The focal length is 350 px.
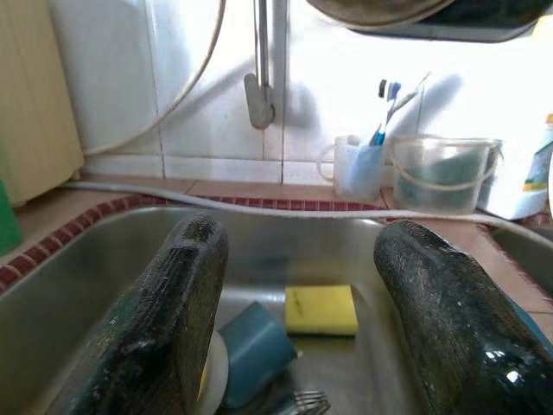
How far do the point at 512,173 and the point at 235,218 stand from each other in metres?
0.344

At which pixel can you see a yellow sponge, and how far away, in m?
(320, 309), 0.464 m

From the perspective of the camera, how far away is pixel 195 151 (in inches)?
20.99

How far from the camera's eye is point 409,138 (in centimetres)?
45.9

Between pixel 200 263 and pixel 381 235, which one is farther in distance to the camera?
pixel 381 235

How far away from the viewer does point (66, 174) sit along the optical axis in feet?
1.571

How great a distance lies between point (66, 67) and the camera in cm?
49.9

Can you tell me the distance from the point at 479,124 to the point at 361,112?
0.154 meters

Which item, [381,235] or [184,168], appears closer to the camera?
[381,235]

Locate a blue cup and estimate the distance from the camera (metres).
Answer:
(253,353), 0.365 metres

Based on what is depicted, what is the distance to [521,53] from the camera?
1.297 ft

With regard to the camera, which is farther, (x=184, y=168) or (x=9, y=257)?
(x=184, y=168)

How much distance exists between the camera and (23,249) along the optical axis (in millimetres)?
353

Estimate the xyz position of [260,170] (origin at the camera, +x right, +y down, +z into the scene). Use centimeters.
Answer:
(-2.7, -5.4, 53.5)

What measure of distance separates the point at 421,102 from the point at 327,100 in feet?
0.421

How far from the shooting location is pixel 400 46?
450 mm

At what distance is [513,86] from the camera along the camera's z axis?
1.308 feet

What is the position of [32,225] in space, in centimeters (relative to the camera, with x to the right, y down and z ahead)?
(-28.0, 2.2, 39.6)

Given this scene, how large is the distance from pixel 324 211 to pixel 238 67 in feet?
0.751
